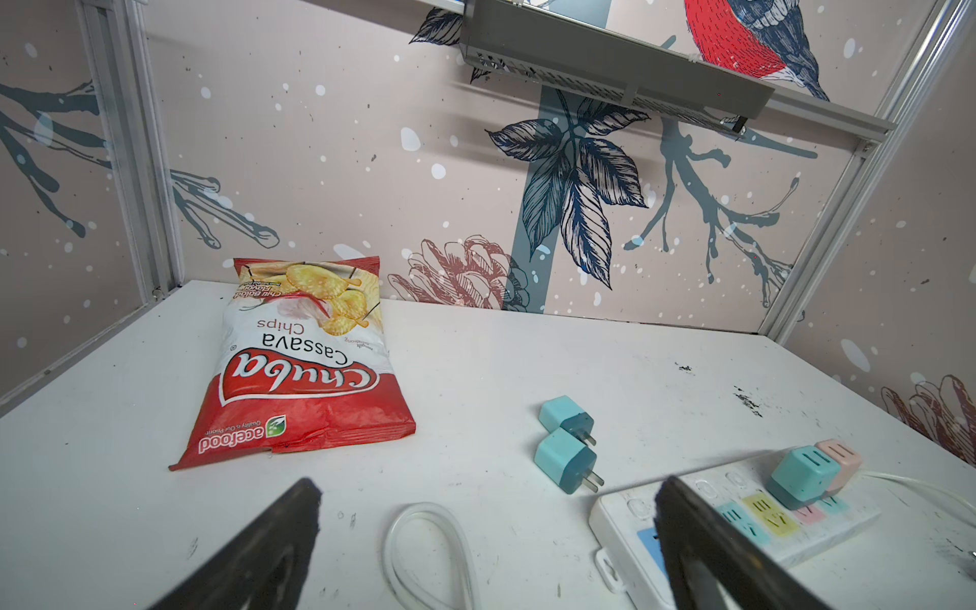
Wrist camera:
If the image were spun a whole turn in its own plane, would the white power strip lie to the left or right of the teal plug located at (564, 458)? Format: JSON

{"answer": "right"}

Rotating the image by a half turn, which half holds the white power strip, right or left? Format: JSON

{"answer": "left"}

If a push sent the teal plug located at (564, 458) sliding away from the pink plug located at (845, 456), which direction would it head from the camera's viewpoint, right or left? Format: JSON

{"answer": "left"}

